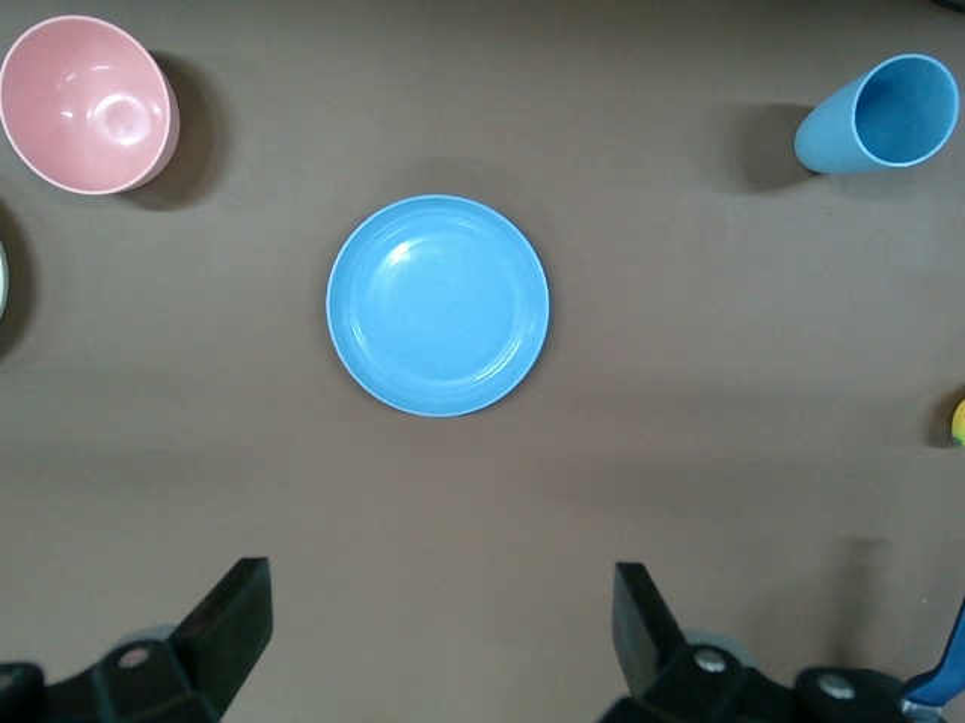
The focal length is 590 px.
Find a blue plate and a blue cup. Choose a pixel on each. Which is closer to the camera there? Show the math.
Blue plate: at (438, 285), depth ≈ 53.6 cm
Blue cup: at (893, 116), depth ≈ 47.6 cm
Compare the depths: 47.6 < 53.6
Answer: blue cup
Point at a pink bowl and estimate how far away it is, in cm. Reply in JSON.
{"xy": [88, 106], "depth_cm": 50.5}
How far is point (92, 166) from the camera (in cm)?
51.0
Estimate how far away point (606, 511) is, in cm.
57.7
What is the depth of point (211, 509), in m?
0.576
